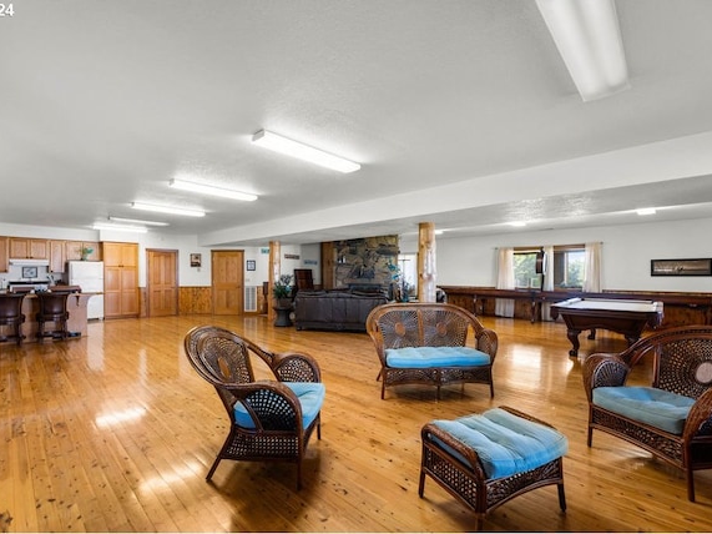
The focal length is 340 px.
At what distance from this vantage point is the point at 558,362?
4814 mm

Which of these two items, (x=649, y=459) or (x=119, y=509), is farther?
(x=649, y=459)

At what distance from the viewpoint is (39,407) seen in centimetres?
318

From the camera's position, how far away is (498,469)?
159 centimetres

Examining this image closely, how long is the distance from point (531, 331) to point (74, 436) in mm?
7698

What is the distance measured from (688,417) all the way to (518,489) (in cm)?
114

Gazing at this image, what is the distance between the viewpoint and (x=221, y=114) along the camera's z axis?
2.59 meters

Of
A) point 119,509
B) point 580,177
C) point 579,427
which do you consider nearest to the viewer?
point 119,509

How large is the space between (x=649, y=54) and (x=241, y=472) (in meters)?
3.44

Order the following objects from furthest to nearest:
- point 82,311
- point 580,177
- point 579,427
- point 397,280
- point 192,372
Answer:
1. point 397,280
2. point 82,311
3. point 192,372
4. point 580,177
5. point 579,427

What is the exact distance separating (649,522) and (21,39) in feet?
13.2

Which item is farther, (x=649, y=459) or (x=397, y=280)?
(x=397, y=280)

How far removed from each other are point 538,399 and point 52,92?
4.71 meters

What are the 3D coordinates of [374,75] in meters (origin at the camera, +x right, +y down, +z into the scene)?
(0.11, -1.17, 2.08)

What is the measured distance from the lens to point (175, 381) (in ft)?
13.0

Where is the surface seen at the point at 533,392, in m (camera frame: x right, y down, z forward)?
(1.88, 1.33, 3.62)

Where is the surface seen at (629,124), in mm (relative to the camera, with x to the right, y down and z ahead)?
(2228, -1165, 2781)

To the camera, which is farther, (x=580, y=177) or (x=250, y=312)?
(x=250, y=312)

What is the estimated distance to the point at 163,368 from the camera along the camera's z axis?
4460 millimetres

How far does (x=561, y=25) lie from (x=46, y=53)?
104 inches

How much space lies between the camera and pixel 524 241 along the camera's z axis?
9634mm

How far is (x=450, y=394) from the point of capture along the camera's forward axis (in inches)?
138

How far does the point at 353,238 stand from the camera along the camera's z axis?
9.69 m
